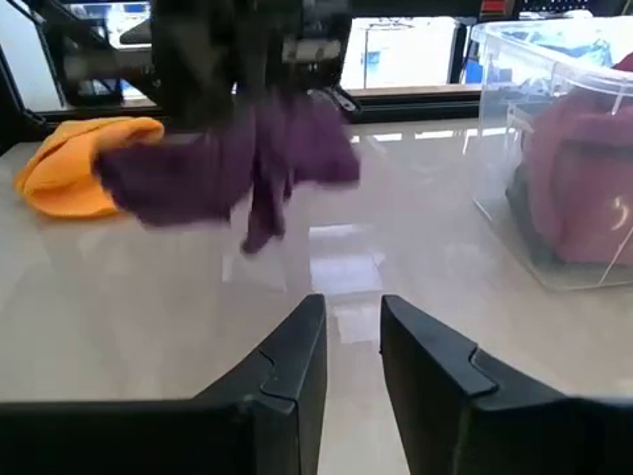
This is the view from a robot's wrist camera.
Is the distance from the camera to the spot at (x=13, y=279) smaller than the distance from the camera to the spot at (x=452, y=424)? (Y/N)

N

Camera-to-spot at (x=368, y=430) range?

21.4cm

What's the depth of the spot at (x=319, y=354) in this frame?

7.8cm

What's the distance from my viewpoint to the spot at (x=491, y=119)?

34.1cm

quick q: the spot at (x=431, y=118) under 30cm from the cam? (Y/N)

N

What's the camera's distance to the spot at (x=373, y=90)?

65.7cm

